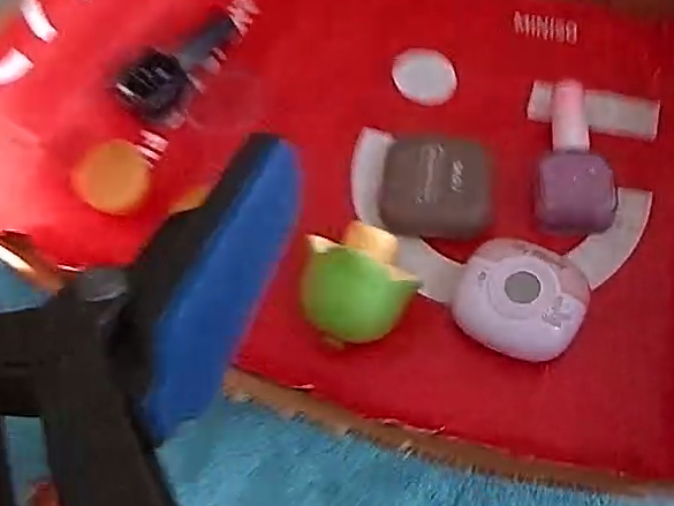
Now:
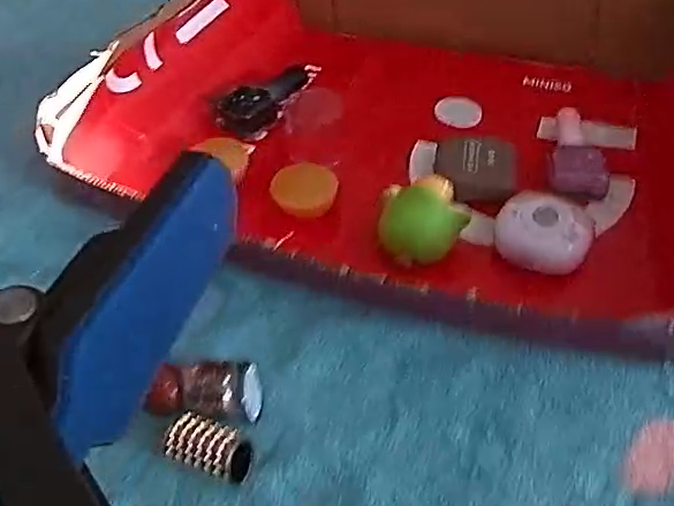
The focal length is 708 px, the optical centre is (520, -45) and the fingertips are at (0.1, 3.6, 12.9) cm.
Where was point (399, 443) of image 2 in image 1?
out of view
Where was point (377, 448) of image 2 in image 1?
out of view
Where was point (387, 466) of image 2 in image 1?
out of view
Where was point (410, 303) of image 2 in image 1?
[340, 415]
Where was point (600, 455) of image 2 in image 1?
out of view
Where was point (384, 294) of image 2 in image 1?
[308, 399]
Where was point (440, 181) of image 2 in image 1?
[382, 234]
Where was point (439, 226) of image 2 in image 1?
[379, 303]
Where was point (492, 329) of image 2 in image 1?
[444, 453]
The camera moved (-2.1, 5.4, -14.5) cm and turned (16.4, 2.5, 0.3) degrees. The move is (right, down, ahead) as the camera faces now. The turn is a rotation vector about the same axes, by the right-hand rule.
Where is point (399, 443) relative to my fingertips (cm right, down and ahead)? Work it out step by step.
Match in image 1: out of view, so can't triangulate
Estimated depth ≈ 23.9 cm
Right of the camera ≈ -5.0 cm
Down from the camera ≈ 20.1 cm
Offset = (right, down, depth) - fingertips = (-5.0, 20.1, 23.9) - (0.1, 3.6, 12.9) = (-5.1, 16.5, 11.0) cm
Would closing now pinch that exact spot? no
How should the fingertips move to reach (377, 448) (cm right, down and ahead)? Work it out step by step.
Match in image 1: out of view, so can't triangulate
Estimated depth ≈ 23.4 cm
Right of the camera ≈ -5.9 cm
Down from the camera ≈ 20.2 cm
Offset = (right, down, depth) - fingertips = (-5.9, 20.2, 23.4) - (0.1, 3.6, 12.9) = (-6.0, 16.6, 10.5) cm
Would closing now pinch that exact spot? no
